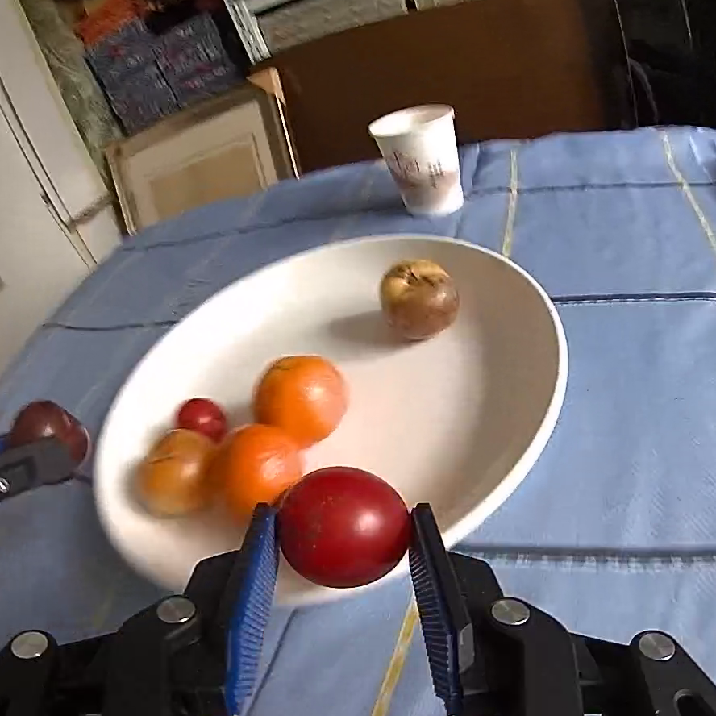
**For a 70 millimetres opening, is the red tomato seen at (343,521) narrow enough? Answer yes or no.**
yes

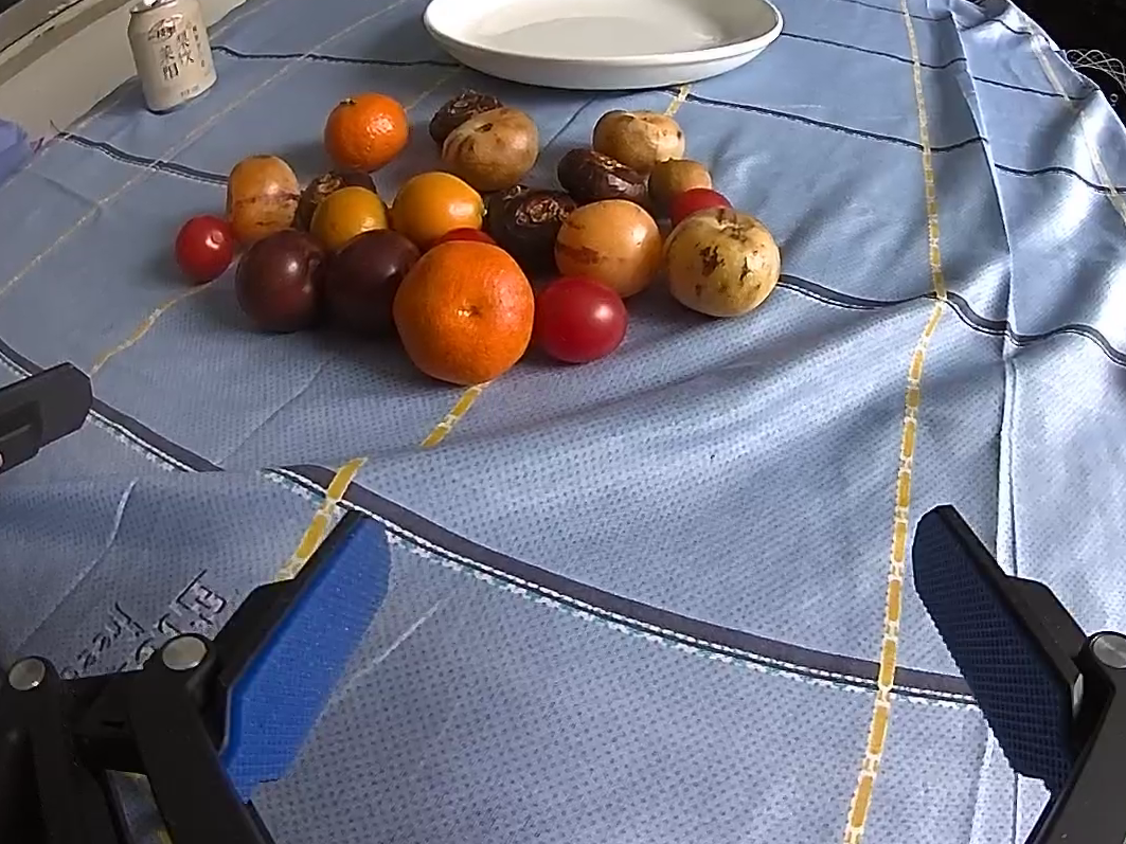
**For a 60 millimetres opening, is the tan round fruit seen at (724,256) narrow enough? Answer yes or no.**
yes

